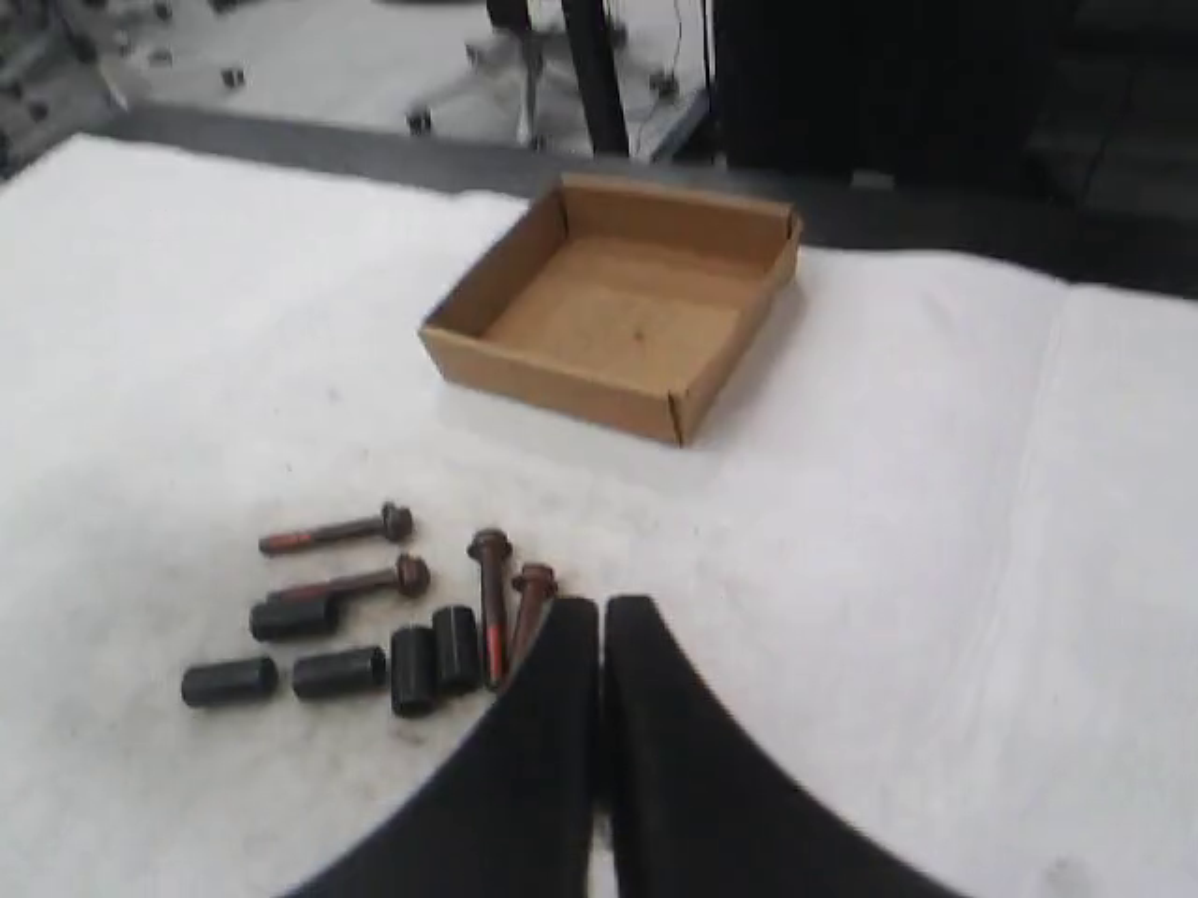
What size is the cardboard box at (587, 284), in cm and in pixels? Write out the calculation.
Real size ≈ 16.2 cm
Endpoints: (485, 256), (755, 332)
Apparent size = √((755 − 485)² + (332 − 256)²) = 280 px
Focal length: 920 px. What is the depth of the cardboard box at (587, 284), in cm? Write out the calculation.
Distance from the camera = focal length × real size / apparent size = 920 × 16.2 / 280 = 53.2 cm
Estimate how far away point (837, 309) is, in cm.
49.2
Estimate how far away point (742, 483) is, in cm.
42.1
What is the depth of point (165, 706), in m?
0.391
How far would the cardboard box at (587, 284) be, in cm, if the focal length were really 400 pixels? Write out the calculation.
Distance from the camera = focal length × real size / apparent size = 400 × 16.2 / 280 = 23.1 cm
